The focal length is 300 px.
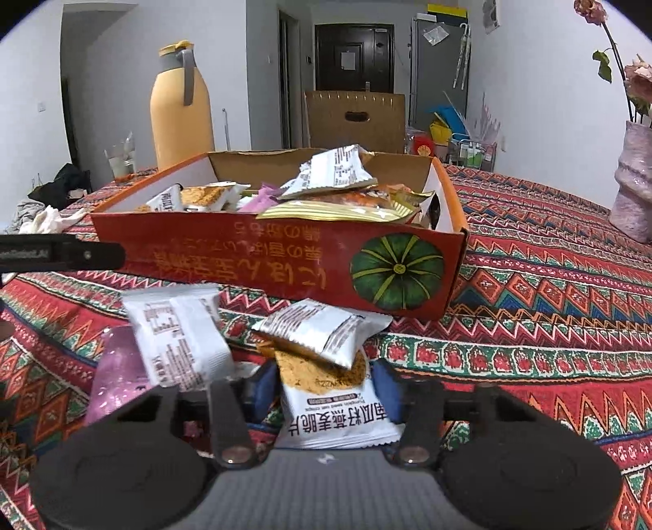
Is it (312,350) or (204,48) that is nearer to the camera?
(312,350)

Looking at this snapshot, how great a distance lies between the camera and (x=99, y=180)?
2.982 m

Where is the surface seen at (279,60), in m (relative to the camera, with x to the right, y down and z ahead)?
(-0.538, -2.621, 2.624)

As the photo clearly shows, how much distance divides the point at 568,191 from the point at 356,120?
2.826 feet

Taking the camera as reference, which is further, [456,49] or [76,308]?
[456,49]

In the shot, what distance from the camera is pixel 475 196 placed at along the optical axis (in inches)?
16.89

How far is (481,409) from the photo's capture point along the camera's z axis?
0.237ft

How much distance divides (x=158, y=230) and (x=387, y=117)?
3.571 ft

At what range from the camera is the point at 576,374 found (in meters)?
0.153

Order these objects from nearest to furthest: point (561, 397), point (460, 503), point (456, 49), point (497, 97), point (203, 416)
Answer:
1. point (460, 503)
2. point (203, 416)
3. point (561, 397)
4. point (497, 97)
5. point (456, 49)

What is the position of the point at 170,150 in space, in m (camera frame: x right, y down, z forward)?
(-0.331, -0.303, 0.527)

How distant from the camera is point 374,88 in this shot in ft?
12.348

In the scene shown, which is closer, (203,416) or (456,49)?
(203,416)

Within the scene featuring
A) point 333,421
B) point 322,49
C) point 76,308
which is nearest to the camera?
point 333,421

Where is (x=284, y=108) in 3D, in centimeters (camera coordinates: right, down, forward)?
(-51.4, -221.5, 310.6)

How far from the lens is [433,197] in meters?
0.286

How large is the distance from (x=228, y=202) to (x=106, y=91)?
385.5 centimetres

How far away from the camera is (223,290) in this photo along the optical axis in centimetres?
23.5

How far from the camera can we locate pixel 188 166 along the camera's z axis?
14.02 inches

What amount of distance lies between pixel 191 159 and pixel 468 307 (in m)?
0.383

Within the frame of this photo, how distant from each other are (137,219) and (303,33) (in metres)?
4.535

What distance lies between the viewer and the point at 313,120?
1014 mm

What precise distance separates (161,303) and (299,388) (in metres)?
0.092
